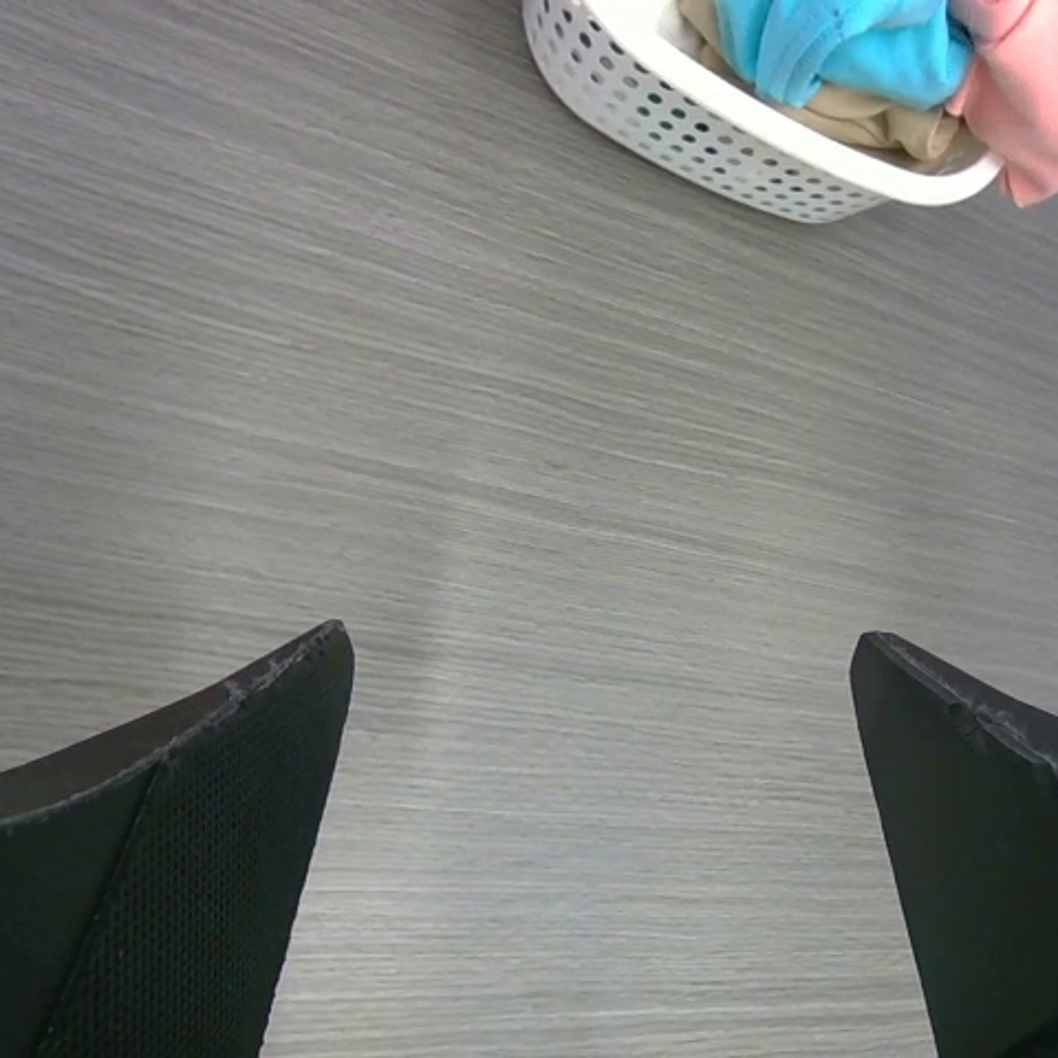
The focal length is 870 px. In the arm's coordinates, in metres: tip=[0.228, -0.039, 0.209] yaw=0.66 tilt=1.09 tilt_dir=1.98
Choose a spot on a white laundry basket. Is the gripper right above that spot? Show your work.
White laundry basket: pixel (618, 60)
Going straight down, the gripper lands at: (389, 656)
Offset right in the picture ≈ 0.062 m
Offset up in the picture ≈ 0.222 m
Picture right, in the arm's axes = (cos(yaw), sin(yaw)) = (cos(0.66), sin(0.66)) = (0.790, 0.613)
Picture up, in the arm's axes = (-sin(yaw), cos(yaw)) = (-0.613, 0.790)
Move = offset right · picture right + offset up · picture up = 0.062 · (0.790, 0.613) + 0.222 · (-0.613, 0.790) = (-0.087, 0.213) m
New position = tip + move = (0.228, -0.039) + (-0.087, 0.213) = (0.141, 0.174) m
Distance to move = √((-0.087)² + 0.213²) = 0.230 m
Lined up (within 0.02 m)? 0.230 ≥ 0.02, so no
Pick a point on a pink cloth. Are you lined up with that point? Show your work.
Pink cloth: pixel (1045, 54)
Going straight down, the gripper lands at: (389, 656)
Offset right in the picture ≈ 0.194 m
Offset up in the picture ≈ 0.213 m
Picture right, in the arm's axes = (cos(yaw), sin(yaw)) = (cos(0.66), sin(0.66)) = (0.790, 0.613)
Picture up, in the arm's axes = (-sin(yaw), cos(yaw)) = (-0.613, 0.790)
Move = offset right · picture right + offset up · picture up = 0.194 · (0.790, 0.613) + 0.213 · (-0.613, 0.790) = (0.023, 0.287) m
New position = tip + move = (0.228, -0.039) + (0.023, 0.287) = (0.251, 0.248) m
Distance to move = √(0.023² + 0.287²) = 0.288 m
Lined up (within 0.02 m)? 0.288 ≥ 0.02, so no
